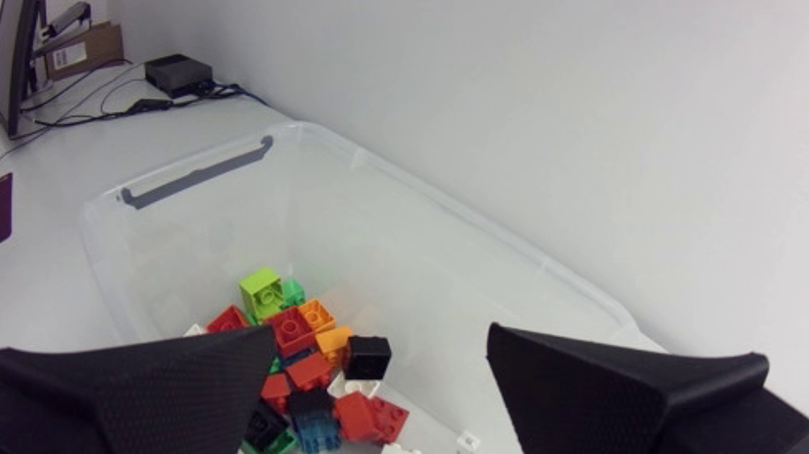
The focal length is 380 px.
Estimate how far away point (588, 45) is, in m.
0.33
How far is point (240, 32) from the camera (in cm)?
72.3
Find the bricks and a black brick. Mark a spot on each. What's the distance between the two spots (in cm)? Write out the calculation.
Bricks: pixel (319, 397), depth: about 25.6 cm
Black brick: pixel (367, 355), depth: about 26.7 cm
Offset in the image plane: about 4.6 cm
Depth offset = 26.7 - 25.6 = 1.1 cm
Distance = sqrt(offset in the image plane^2 + depth offset^2) = sqrt(4.6^2 + 1.1^2) = 4.7 cm
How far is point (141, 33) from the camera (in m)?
1.20
